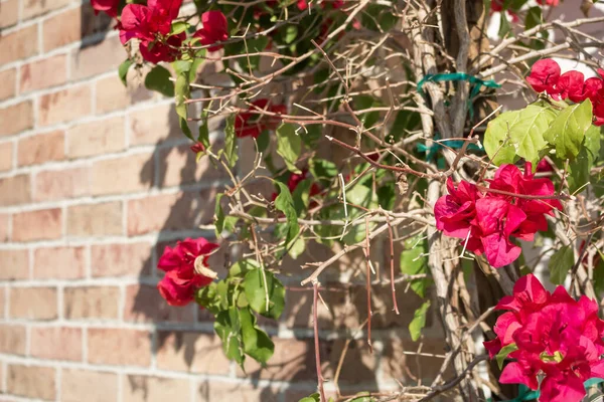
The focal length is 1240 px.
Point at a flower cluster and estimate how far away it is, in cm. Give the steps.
Location: (496, 212)
Edge pixels: (437, 227), (557, 200)
Apparent size = √((557 − 437)² + (227 − 200)²) = 123 px
Actual size ≈ 10.9 cm
Distance = focal length × actual size / apparent size = 1240 × 10.9 / 123 = 109.9 cm
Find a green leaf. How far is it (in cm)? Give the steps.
Location: (518, 134)
Edge pixels: (487, 154), (555, 112)
Apparent size = √((555 − 487)² + (154 − 112)²) = 80 px
Actual size ≈ 7.4 cm
Distance = focal length × actual size / apparent size = 1240 × 7.4 / 80 = 114.7 cm
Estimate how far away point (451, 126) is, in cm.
132.8
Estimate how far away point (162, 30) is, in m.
1.334
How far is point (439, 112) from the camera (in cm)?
132.5
